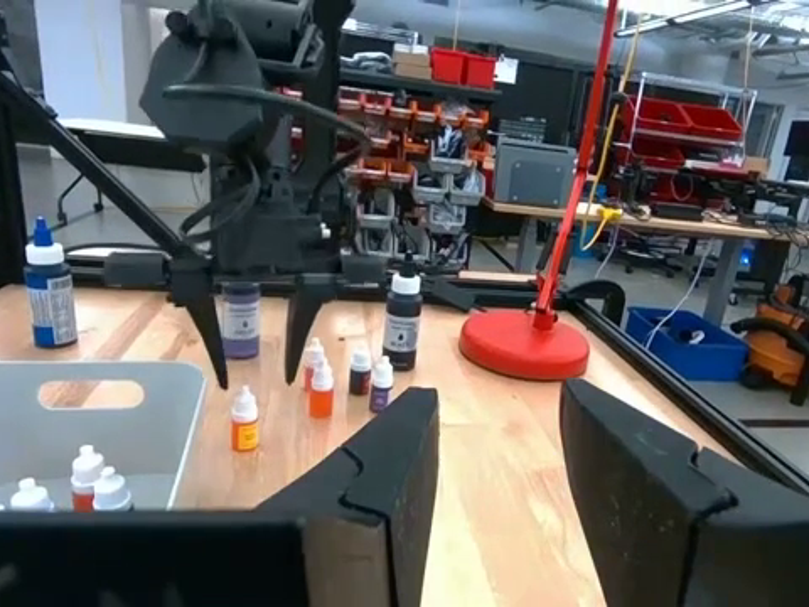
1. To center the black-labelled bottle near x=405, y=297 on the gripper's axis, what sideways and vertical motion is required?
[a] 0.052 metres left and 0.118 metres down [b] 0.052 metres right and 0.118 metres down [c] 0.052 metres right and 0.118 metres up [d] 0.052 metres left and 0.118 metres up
[a] 0.052 metres left and 0.118 metres down
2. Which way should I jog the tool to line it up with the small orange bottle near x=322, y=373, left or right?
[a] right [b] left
[b] left
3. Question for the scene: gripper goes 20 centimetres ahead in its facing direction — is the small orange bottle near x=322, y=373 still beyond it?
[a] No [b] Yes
[b] Yes
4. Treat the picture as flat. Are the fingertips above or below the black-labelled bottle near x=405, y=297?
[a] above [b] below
[b] below
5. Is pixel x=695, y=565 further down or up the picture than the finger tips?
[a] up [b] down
[b] down
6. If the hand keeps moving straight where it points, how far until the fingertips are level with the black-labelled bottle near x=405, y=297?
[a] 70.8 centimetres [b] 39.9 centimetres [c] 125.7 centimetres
[b] 39.9 centimetres
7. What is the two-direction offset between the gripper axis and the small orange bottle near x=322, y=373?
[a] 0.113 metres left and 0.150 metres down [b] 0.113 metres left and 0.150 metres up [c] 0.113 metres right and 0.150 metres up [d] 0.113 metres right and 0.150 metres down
[a] 0.113 metres left and 0.150 metres down
